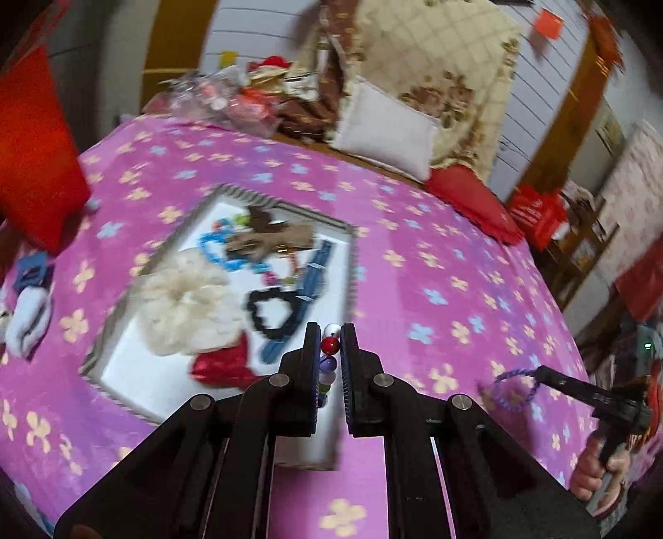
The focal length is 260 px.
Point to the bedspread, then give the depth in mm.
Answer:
(435, 270), 454 mm

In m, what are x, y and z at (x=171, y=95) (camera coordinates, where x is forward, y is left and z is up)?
(0.527, 0.473, 0.531)

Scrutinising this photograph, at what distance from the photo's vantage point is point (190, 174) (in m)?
0.415

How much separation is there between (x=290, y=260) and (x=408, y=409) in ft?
0.953

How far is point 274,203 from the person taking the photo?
0.375 meters

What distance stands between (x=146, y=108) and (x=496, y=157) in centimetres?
163.6

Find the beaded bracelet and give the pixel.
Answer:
[329, 353]

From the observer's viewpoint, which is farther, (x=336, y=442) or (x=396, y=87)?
(x=396, y=87)

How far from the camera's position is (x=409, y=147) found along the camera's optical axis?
87.6 centimetres

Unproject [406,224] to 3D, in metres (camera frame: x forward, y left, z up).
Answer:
(0.538, -0.173, 0.103)

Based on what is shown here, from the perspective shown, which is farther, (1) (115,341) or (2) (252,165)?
(2) (252,165)

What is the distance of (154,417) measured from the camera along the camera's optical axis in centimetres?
15.7

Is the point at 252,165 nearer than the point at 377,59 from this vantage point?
Yes

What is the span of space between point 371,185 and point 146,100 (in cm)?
122.6

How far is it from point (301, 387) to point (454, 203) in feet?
2.769

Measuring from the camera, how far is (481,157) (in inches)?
36.84

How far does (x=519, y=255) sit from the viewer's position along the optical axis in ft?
2.329

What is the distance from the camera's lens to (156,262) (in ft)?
0.778

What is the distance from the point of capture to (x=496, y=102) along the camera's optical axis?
0.740m
